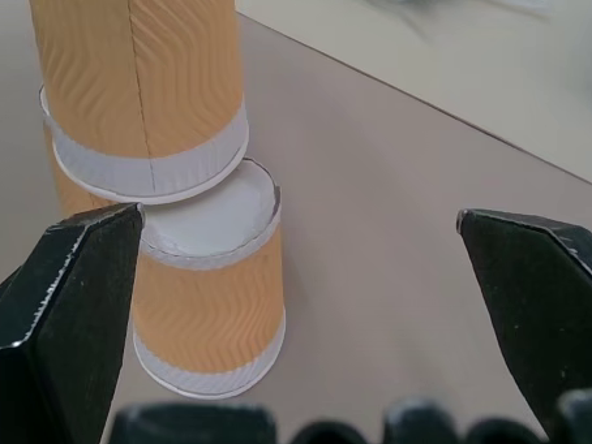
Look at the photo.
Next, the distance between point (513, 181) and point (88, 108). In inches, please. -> 10in.
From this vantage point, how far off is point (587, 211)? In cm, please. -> 30cm.
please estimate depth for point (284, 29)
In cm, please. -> 40cm.
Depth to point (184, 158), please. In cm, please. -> 15cm.
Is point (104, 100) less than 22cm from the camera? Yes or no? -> Yes.
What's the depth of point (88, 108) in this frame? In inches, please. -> 5in.
